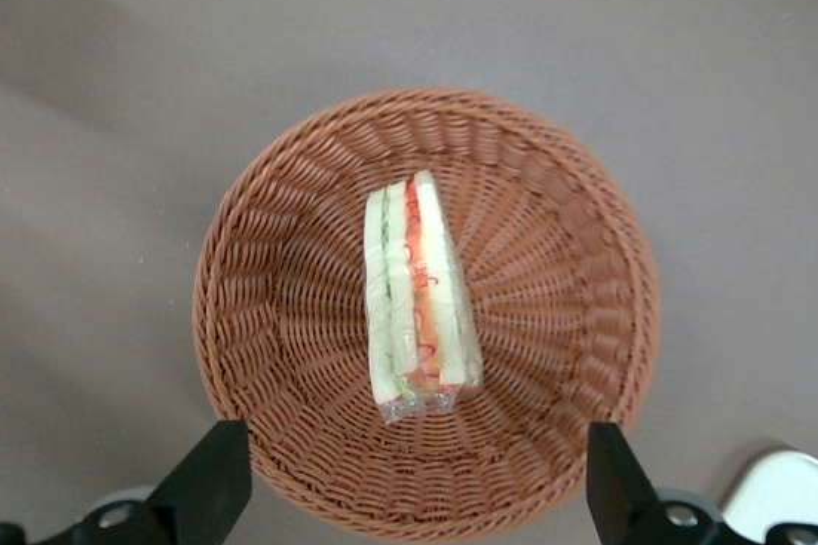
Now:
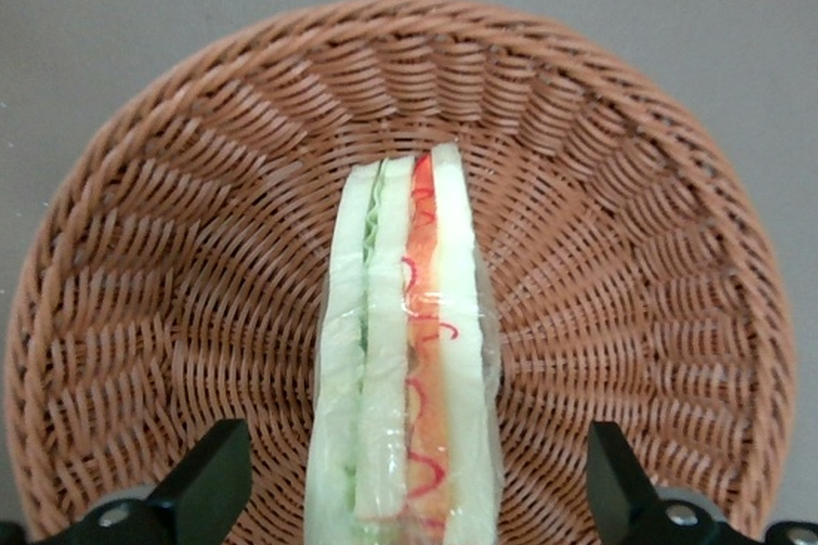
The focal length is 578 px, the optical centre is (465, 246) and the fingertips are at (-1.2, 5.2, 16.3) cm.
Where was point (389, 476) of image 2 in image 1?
[408, 352]
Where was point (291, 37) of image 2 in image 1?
[322, 127]
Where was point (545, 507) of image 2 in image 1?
[525, 387]
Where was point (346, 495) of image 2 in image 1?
[389, 366]
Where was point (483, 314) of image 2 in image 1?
[451, 268]
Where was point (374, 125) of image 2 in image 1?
[379, 163]
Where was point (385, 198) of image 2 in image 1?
[391, 210]
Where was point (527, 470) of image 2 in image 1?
[509, 365]
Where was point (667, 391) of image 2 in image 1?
[592, 303]
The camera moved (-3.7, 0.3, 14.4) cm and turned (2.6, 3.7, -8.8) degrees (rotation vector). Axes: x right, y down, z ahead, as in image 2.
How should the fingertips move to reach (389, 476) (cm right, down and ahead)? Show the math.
Same point in image 1: (408, 352)
Lens distortion: small
Without the rotation = (408, 352) rotated by (-2.6, -3.7, 8.8) degrees = (352, 367)
Parallax in y = 367 − 476 = -109 px
Pixels from centre = 367 − 246 = 121 px
Depth = (focal length × move down − pixels from centre × move ahead) ÷ parallax = (578 × 0.3 − 121 × 14.4) ÷ (-109) = (173.4 − 1742.4) ÷ (-109) = -1569 ÷ (-109) = 14.4 cm
Right of the camera = (x − centre x) × depth ÷ focal length = (389 − 465) × 14.4 ÷ 578 = -1.9 cm
Down from the camera = (y − centre y) × depth ÷ focal length = (476 − 246) × 14.4 ÷ 578 = 5.7 cm
From the fingertips = (right, down, depth) − fingertips = (-1.9, 5.7, 14.4) − (-1.2, 5.2, 16.3) = (-0.7, 0.5, -1.9) cm
Between the fingers? yes
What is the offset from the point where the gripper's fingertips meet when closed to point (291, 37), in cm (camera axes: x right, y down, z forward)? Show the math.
Same point in image 1: (322, 127)
Lens distortion: small
Without the rotation = (322, 127) rotated by (-2.6, -3.7, 8.8) degrees = (302, 129)
Parallax in y = 129 − 37 = 92 px
Pixels from centre = 129 − 246 = -117 px
Depth = (focal length × move down − pixels from centre × move ahead) ÷ parallax = (578 × 0.3 − (-117) × 14.4) ÷ 92 = (173.4 − (-1684.8)) ÷ 92 = 1858.2 ÷ 92 = 20.2 cm
Right of the camera = (x − centre x) × depth ÷ focal length = (291 − 465) × 20.2 ÷ 578 = -6.1 cm
Down from the camera = (y − centre y) × depth ÷ focal length = (37 − 246) × 20.2 ÷ 578 = -7.3 cm
From the fingertips = (right, down, depth) − fingertips = (-6.1, -7.3, 20.2) − (-1.2, 5.2, 16.3) = (-4.9, -12.5, 3.9) cm
Between the fingers? no
